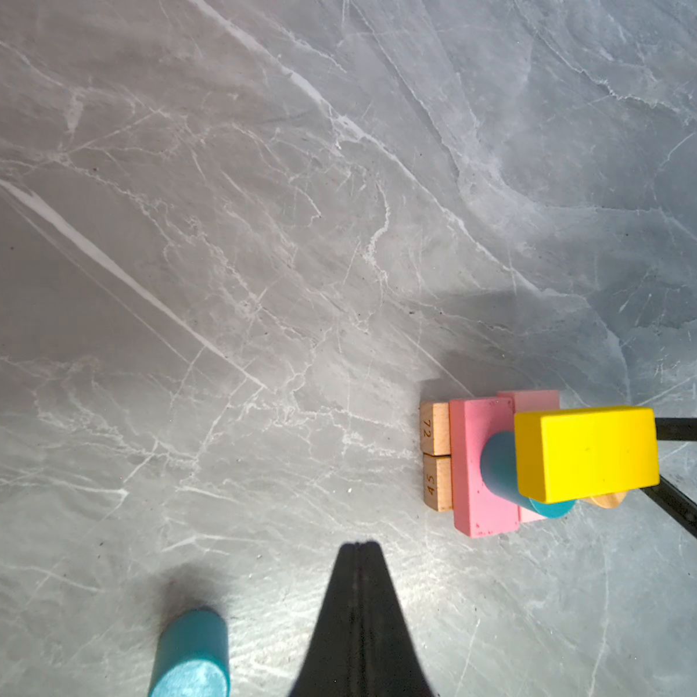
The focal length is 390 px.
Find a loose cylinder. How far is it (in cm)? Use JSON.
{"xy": [191, 651], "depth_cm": 14.6}
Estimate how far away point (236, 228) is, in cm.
18.8
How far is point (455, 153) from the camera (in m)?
0.231
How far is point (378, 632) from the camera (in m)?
0.066
